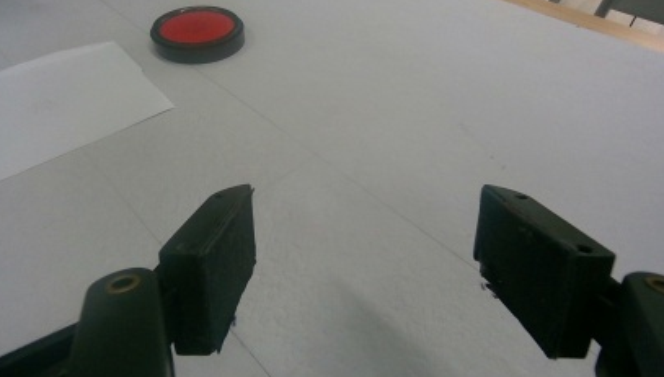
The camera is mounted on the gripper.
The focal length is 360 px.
| farther target (pixel (301, 57), pixel (67, 221)) | pixel (301, 57) |
| the disc at (196, 31) camera distance | 27 centimetres |
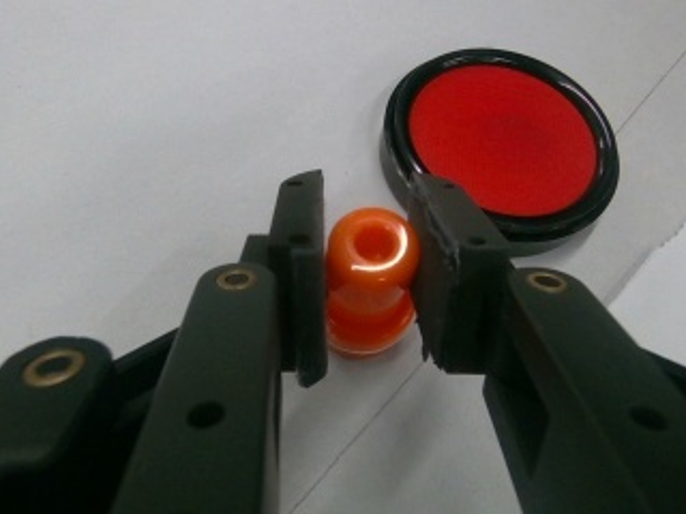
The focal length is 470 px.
| farther target (the orange stamp at (369, 281), pixel (554, 168)) | pixel (554, 168) |
| pixel (410, 251) camera distance | 10 centimetres |
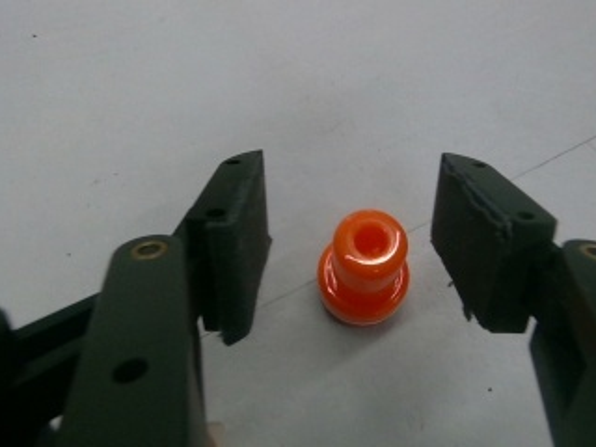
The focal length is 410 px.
| farther target (pixel (457, 345), the small glossy orange peg at (362, 270)) | pixel (457, 345) |
| the white table cover at (118, 84) camera distance | 17 centimetres |
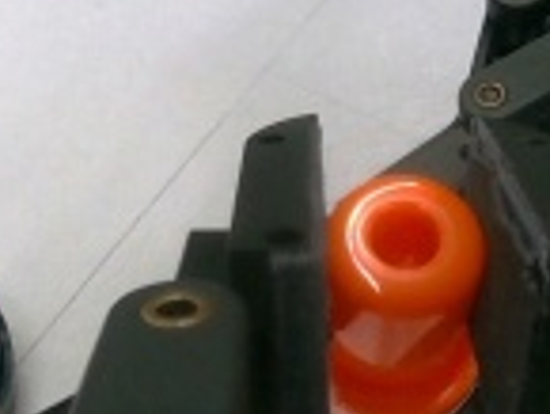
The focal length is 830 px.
| farther target (pixel (301, 180), pixel (77, 358)) | pixel (77, 358) |
| pixel (479, 358) camera distance | 10 centimetres |
